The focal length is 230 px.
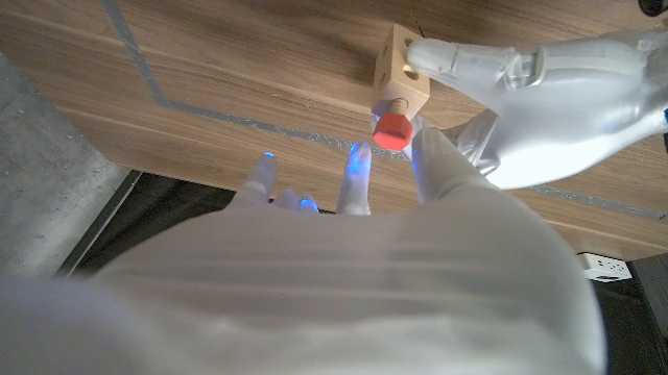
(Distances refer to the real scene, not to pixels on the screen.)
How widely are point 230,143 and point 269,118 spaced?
0.400ft

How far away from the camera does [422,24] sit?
0.846 ft

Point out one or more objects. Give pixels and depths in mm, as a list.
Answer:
- block (402, 65): 164 mm

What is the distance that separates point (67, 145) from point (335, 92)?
589 millimetres

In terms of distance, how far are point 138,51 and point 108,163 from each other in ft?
1.33

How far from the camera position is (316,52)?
29.8 centimetres

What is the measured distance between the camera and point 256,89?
13.89 inches

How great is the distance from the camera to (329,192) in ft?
1.87

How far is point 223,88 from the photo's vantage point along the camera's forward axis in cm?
35.8

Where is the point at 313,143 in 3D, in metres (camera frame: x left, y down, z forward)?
(0.046, -0.090, 0.435)

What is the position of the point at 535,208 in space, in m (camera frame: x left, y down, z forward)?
(-0.454, 0.030, 0.531)

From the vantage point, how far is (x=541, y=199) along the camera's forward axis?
0.50 metres

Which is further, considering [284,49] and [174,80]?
[174,80]

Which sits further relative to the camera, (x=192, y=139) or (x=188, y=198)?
(x=188, y=198)

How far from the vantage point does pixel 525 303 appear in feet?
0.17

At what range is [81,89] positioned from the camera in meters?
0.39

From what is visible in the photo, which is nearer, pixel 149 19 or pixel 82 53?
pixel 149 19

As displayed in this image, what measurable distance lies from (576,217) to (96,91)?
0.99 m
